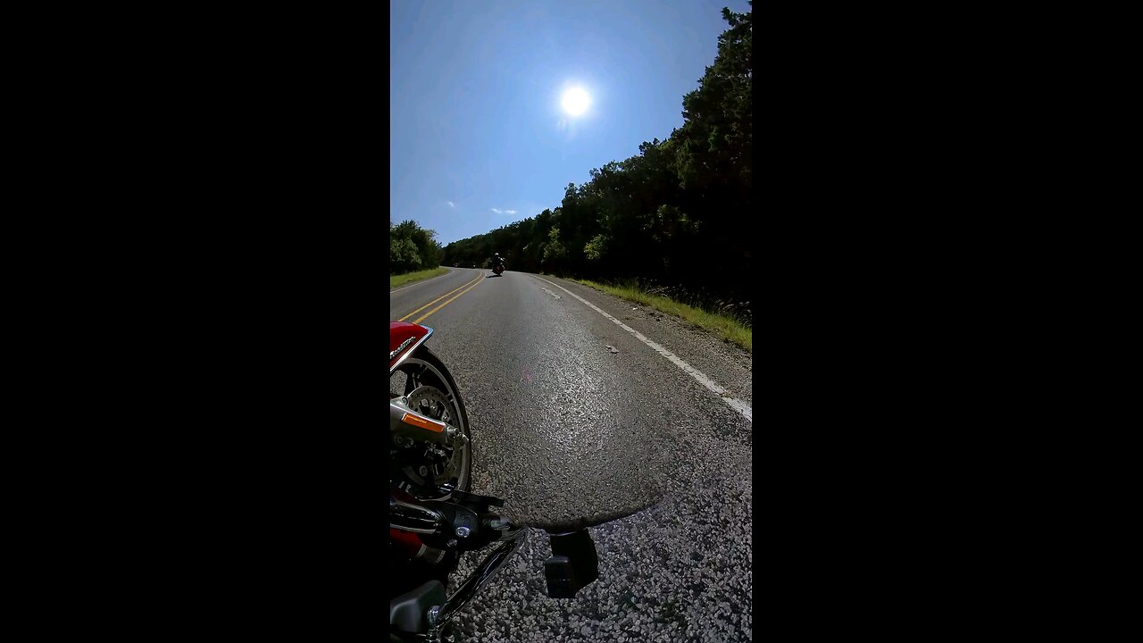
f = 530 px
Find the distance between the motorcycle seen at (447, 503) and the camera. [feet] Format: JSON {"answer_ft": 5.6}
